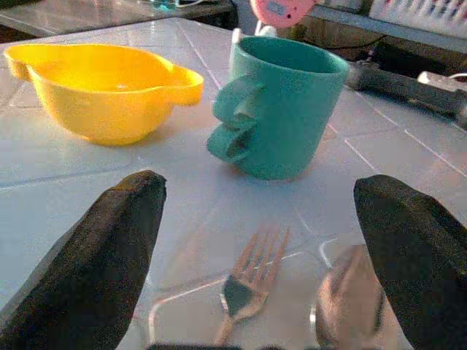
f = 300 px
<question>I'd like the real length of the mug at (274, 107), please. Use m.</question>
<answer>0.108 meters.</answer>
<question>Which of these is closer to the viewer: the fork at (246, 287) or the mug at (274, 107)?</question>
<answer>The fork.</answer>
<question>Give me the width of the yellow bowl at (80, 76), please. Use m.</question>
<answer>0.112 meters.</answer>
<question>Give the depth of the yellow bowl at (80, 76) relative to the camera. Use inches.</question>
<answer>10.1 inches.</answer>
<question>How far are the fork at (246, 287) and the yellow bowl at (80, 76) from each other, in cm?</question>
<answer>22.5 centimeters.</answer>
